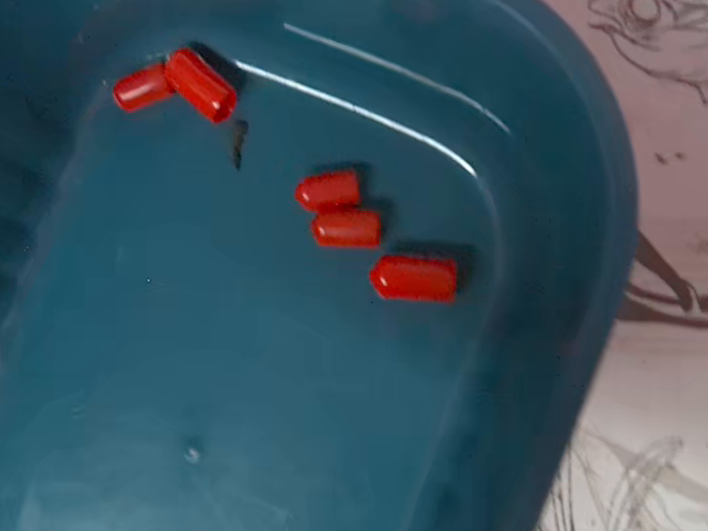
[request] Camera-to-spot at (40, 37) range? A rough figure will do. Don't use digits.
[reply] Eighteen centimetres.
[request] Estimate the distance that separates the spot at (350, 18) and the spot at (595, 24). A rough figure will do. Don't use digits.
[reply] Seven centimetres.
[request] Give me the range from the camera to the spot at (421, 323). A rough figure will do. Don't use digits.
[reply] Nineteen centimetres.
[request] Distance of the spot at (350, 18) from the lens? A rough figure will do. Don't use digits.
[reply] Eighteen centimetres.
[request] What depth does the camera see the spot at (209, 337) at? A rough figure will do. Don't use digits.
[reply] Twenty centimetres.
